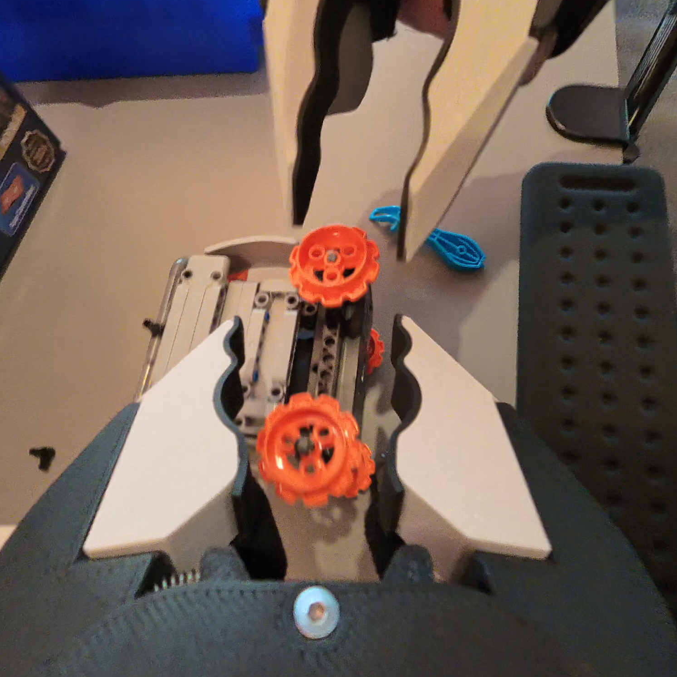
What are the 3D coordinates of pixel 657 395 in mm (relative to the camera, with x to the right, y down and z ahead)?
(210, 39, 253)

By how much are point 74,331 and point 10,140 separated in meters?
0.154

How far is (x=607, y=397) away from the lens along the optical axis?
0.253 meters

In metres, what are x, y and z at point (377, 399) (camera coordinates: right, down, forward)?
(0.027, 0.046, 0.267)

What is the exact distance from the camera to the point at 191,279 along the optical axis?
0.191 metres

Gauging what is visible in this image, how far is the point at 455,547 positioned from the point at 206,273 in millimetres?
172

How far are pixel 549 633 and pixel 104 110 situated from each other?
464mm

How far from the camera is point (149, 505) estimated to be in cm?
6.3

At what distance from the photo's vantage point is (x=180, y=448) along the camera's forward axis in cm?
7.5

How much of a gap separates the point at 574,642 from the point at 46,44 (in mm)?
497

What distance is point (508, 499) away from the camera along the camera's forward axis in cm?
6.8

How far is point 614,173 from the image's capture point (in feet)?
1.022

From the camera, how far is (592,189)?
1.012ft

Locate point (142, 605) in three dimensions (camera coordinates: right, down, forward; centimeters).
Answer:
(-2.7, 3.6, 4.6)

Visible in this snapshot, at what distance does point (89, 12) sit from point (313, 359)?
1.167 feet

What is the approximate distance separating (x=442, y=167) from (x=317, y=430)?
0.098 metres

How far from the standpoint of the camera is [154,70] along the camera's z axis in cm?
35.3

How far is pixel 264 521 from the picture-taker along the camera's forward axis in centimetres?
23.6
